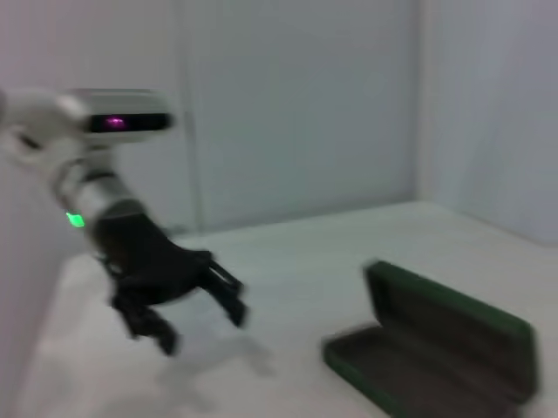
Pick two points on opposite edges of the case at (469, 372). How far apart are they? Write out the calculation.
Real span ≈ 16.1 cm
Opposite edges: (364, 328), (531, 399)
Span in the image = √((531 − 364)² + (399 − 328)²) = 181 px
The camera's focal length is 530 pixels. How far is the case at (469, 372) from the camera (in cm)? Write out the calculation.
Distance from the camera = focal length × real span ÷ span in the image = 530 × 16.1 ÷ 181 = 47.1 cm
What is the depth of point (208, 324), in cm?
55.9
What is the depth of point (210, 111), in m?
0.822
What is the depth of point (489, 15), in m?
0.747
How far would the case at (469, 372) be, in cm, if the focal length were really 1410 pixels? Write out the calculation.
Distance from the camera = focal length × real span ÷ span in the image = 1410 × 16.1 ÷ 181 = 125.4 cm
